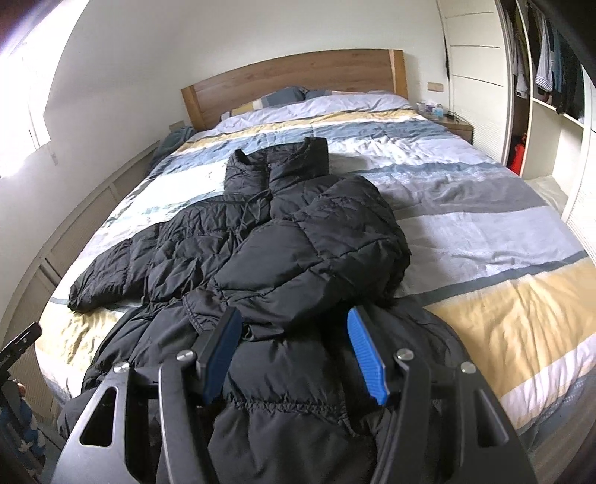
Do you see a headboard anywhere? Return a boolean. -> True
The surface at (289, 293) is how far from the camera? -> 0.253 m.
what depth is the surface at (382, 365) at -> 0.069 m.
Estimate depth: the black puffer jacket @ (268, 238). Answer "can't see it" if you can't see it. -> 0.308 m.
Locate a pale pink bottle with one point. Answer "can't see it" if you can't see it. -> can't see it
